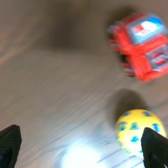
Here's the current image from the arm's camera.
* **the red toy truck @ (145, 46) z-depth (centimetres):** 19.5
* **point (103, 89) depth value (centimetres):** 25.7
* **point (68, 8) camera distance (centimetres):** 26.0
